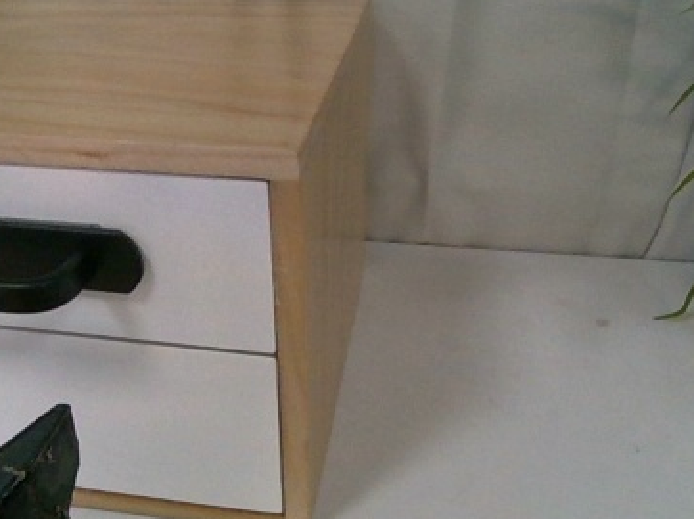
From the lens, the spot at pixel column 478, row 131 is about 562 millimetres away.
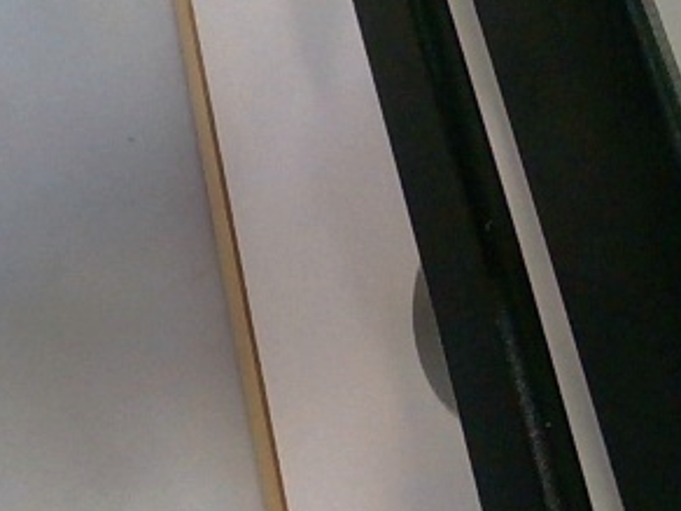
From the lens, the spot at pixel column 549, row 52 is about 139 millimetres away.
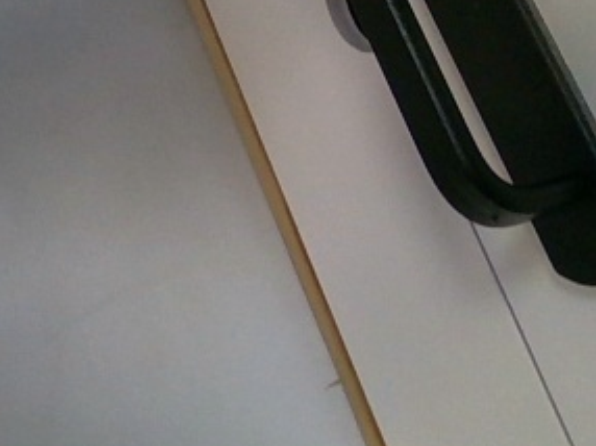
From the lens, the spot at pixel column 492, row 149 is about 211 millimetres away.
